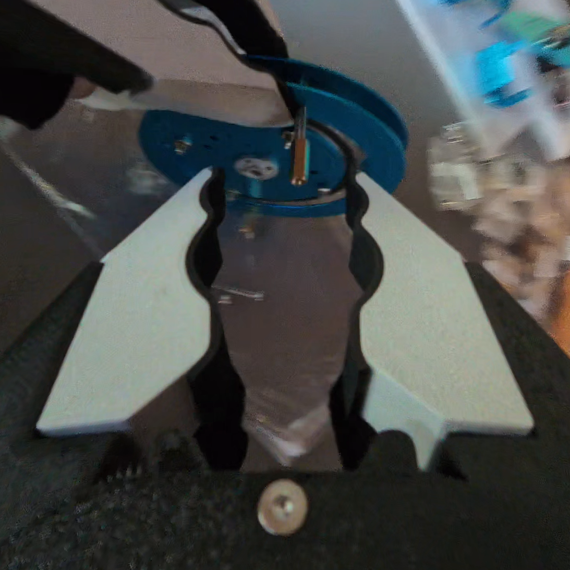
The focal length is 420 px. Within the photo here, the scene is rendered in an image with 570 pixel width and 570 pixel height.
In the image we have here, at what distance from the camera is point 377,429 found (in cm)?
8.0

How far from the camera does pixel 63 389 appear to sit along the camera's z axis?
0.07 meters

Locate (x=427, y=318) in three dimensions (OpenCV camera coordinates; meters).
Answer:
(0.027, 0.005, 0.081)

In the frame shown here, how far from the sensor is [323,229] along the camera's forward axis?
0.898 ft

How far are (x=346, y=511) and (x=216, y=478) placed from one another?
16 millimetres

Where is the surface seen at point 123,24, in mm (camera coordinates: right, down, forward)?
(-37, -59, 87)

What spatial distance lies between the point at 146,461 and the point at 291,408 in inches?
7.33

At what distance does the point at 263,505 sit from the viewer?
0.183 feet

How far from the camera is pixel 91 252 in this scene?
0.21 meters

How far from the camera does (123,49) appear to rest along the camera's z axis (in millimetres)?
88

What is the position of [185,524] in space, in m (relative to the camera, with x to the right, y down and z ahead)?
(-0.011, 0.026, 0.054)

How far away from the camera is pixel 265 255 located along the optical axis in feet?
0.83

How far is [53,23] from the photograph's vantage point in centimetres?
7.7

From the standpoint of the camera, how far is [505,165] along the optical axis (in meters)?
0.37
